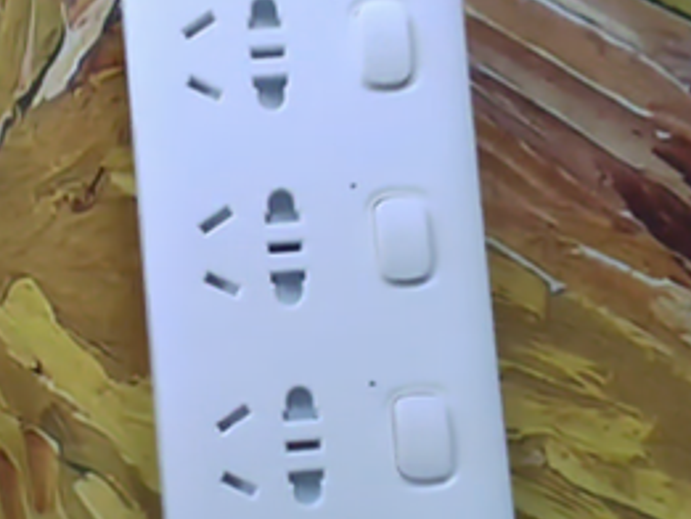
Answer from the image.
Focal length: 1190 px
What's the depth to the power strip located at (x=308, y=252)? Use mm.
253

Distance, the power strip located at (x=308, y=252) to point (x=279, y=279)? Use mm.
8

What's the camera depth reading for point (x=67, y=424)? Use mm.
269

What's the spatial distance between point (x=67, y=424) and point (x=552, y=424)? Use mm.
114

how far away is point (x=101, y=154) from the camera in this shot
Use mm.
276

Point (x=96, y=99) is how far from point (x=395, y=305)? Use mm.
87

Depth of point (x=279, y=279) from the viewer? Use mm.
253

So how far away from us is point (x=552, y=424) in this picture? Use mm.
289

